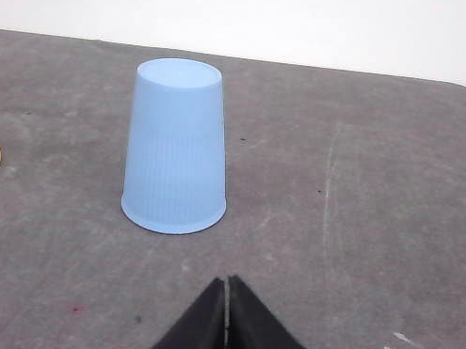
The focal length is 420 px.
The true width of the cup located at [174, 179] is 2.6 inches.
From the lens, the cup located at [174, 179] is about 11.5 inches away.
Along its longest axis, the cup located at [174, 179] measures 4.9 inches.
